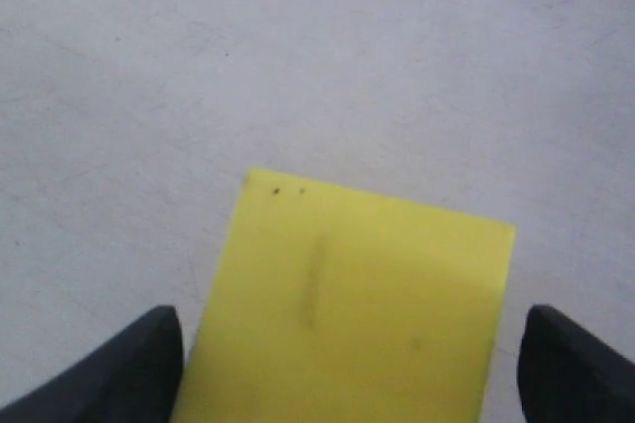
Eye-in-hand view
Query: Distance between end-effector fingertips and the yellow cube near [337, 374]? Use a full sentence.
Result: The separation between the fingertips and the yellow cube near [337, 374] measures 1.2 cm.
